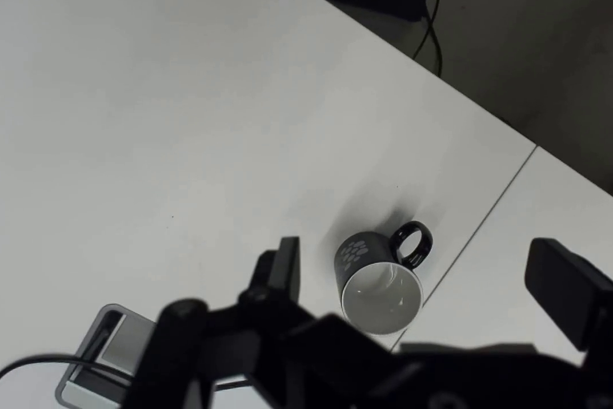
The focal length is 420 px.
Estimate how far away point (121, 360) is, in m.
0.533
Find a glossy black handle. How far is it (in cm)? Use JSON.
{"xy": [414, 226], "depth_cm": 47.3}
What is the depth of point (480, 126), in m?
0.481
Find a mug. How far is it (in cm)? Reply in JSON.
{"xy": [378, 284], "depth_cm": 51.4}
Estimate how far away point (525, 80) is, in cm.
123.4
